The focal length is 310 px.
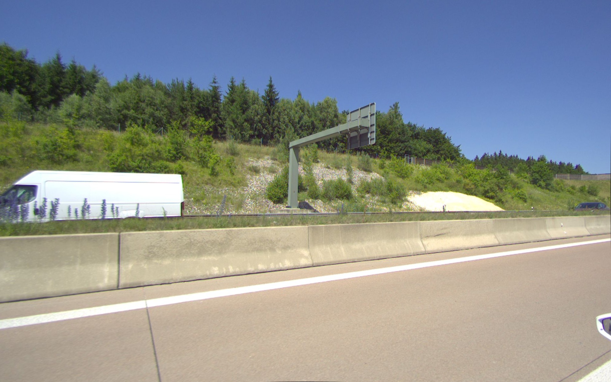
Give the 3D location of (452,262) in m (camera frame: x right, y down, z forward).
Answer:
(3.22, 1.47, 6.94)

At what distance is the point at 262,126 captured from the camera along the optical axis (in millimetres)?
68013

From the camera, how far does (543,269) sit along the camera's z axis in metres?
6.41

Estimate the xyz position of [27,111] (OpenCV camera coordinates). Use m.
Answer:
(-40.36, -11.23, 45.03)

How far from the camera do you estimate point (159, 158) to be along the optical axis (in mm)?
32034

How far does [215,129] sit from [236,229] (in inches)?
2797

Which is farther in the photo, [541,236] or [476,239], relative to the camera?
[541,236]

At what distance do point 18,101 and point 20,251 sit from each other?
5321cm

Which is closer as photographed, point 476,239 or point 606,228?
point 476,239

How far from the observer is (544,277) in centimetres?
568

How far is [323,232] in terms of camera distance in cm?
700

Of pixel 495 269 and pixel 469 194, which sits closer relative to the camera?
pixel 495 269

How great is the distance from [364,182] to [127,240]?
39.9m

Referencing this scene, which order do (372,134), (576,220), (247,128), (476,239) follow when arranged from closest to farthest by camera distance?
(476,239), (576,220), (372,134), (247,128)

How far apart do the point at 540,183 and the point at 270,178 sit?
7123cm

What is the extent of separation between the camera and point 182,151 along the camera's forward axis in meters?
39.3

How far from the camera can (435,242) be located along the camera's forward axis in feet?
28.6

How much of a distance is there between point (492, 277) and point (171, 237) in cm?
576

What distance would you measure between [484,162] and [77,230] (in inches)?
3021

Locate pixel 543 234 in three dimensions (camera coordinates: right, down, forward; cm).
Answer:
(882, 147, 1175)

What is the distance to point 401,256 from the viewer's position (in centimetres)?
747

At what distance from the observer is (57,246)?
4583 mm

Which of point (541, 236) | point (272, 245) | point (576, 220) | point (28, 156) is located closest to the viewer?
point (272, 245)
